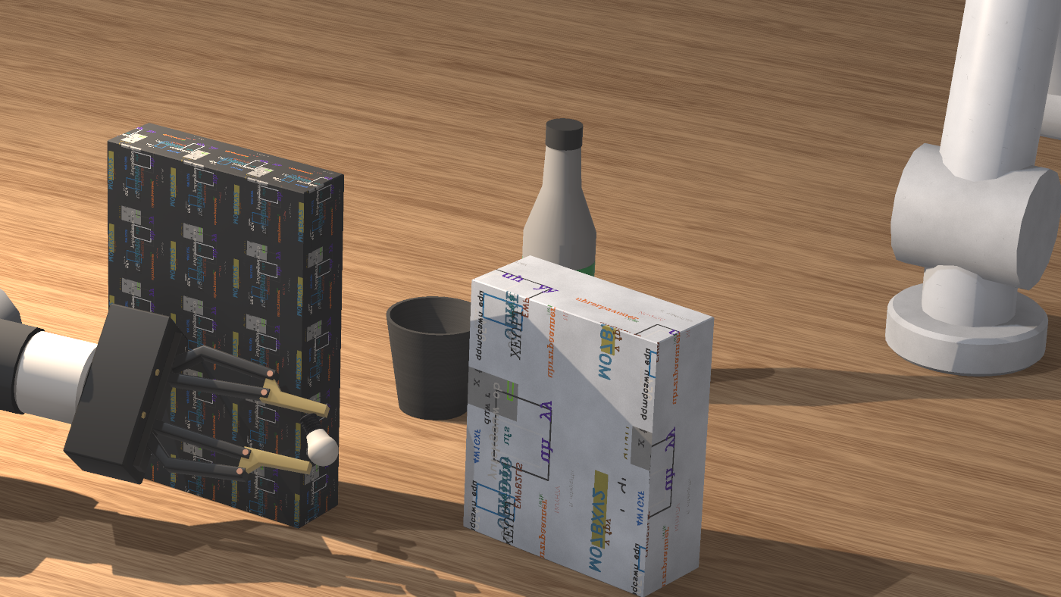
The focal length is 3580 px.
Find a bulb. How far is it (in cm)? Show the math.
Location: (318, 442)
Opposite edges: (305, 415), (329, 463)
Span in the image = √((329 − 305)² + (463 − 415)²) = 54 px
Real span ≈ 4.2 cm
Distance = focal length × real span / span in the image = 3580 × 4.2 / 54 = 278.4 cm
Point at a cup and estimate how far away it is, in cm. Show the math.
Location: (430, 355)
Opposite edges: (428, 296), (428, 419)
Span in the image = 419 − 296 = 123 px
Real span ≈ 10.6 cm
Distance = focal length × real span / span in the image = 3580 × 10.6 / 123 = 308.5 cm
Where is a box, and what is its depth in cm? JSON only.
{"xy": [237, 296], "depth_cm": 268.1}
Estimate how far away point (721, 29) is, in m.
3.896
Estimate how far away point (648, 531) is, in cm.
261.5
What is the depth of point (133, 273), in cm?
273.1
